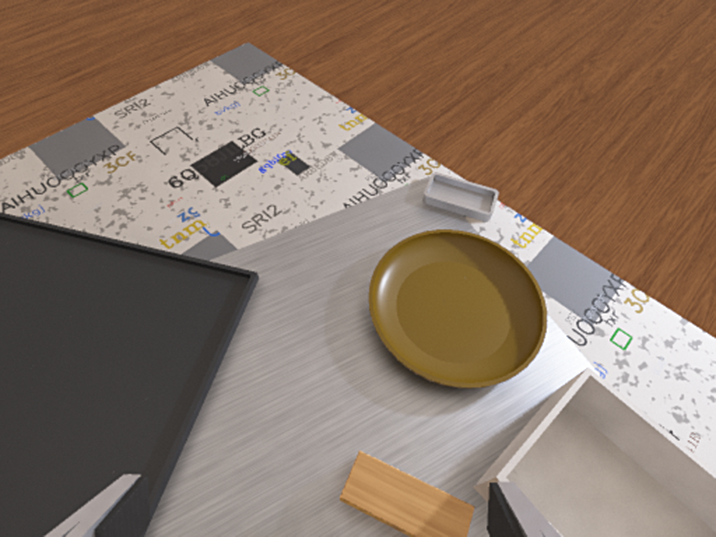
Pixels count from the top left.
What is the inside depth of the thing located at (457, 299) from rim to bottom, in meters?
0.016
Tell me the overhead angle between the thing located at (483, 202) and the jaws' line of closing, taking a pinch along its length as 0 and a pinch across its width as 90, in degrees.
20
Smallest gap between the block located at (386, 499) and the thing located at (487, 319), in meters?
0.067
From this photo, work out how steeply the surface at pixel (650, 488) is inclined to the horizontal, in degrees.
1
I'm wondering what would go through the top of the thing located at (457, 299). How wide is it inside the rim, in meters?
0.140
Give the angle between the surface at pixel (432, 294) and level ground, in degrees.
0
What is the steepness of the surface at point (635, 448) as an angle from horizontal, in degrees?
90
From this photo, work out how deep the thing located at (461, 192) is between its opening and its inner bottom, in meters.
0.008
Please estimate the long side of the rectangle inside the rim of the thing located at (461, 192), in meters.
0.064
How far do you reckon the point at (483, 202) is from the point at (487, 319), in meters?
0.133
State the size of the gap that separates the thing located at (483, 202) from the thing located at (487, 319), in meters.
0.035
